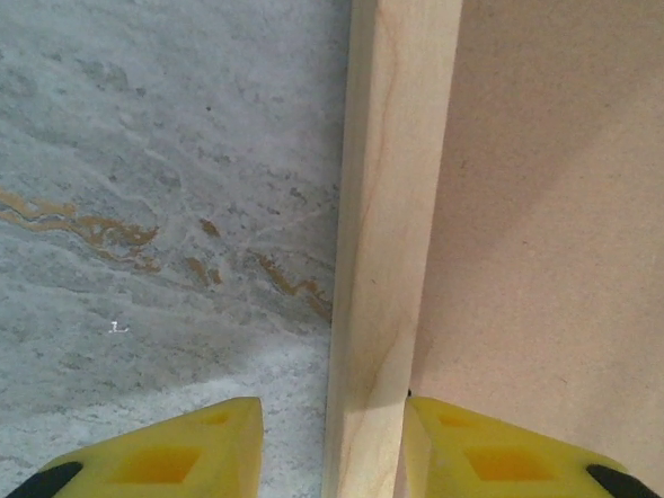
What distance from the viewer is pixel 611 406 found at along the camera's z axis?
0.138m

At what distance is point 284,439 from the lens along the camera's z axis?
114 mm

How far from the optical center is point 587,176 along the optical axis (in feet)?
0.353

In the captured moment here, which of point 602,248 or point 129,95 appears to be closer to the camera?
point 129,95

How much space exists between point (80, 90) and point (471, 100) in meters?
0.076

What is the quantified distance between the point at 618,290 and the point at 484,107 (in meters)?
0.068

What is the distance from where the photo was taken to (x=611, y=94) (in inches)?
4.02

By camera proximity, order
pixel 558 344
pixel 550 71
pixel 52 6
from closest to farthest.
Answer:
1. pixel 52 6
2. pixel 550 71
3. pixel 558 344

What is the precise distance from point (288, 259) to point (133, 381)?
0.146 ft

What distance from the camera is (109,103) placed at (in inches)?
3.07

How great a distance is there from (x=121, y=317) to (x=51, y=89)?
0.045 metres

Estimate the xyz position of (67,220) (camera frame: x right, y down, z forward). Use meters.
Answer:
(-0.050, -0.005, 0.083)

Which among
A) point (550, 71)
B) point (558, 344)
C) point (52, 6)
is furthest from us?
point (558, 344)

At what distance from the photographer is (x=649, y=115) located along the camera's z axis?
0.106 m

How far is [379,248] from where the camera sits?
3.33 inches

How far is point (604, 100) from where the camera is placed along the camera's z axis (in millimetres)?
102

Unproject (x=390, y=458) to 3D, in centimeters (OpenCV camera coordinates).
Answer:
(1.4, 5.0, 10.5)

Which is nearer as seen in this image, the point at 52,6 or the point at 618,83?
the point at 52,6

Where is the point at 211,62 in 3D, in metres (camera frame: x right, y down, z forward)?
(-0.022, -0.034, 0.080)

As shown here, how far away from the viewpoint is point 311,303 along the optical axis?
0.103m

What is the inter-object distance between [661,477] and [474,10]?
0.563 ft

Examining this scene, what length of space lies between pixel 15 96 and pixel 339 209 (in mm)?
62

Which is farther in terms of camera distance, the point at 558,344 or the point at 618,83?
the point at 558,344
